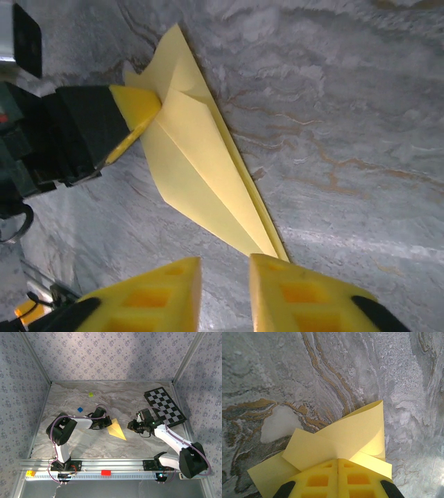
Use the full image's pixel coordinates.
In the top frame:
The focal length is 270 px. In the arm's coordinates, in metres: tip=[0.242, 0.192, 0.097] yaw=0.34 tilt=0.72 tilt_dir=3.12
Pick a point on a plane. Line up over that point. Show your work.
Plane: pixel (202, 152)
Where the gripper would land: (317, 203)
Error right in the picture ≈ -0.086 m
Error up in the picture ≈ 0.024 m
Picture right, in the arm's axes = (cos(yaw), sin(yaw)) = (cos(0.34), sin(0.34)) = (0.943, 0.333)
Picture up, in the arm's axes = (-sin(yaw), cos(yaw)) = (-0.333, 0.943)
Move = error right × picture right + error up × picture up = -0.086 × (0.943, 0.333) + 0.024 × (-0.333, 0.943) = (-0.089, -0.006) m
Goal = tip + move = (0.242, 0.192) + (-0.089, -0.006) = (0.153, 0.186) m
Length of the move = √((-0.089)² + (-0.006)²) = 0.089 m
Already lined up (within 0.02 m)? 0.089 ≥ 0.02, so no
